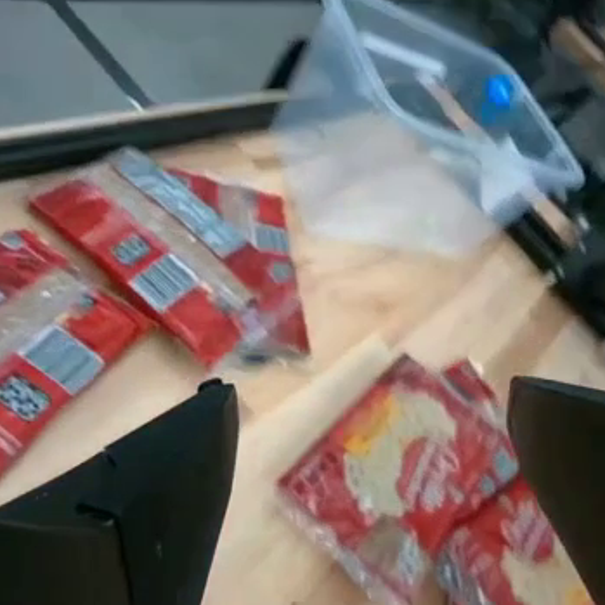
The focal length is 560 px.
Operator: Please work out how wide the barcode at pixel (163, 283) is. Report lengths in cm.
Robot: Close to 3.6 cm.
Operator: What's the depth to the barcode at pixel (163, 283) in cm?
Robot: Somewhere near 37.5 cm.
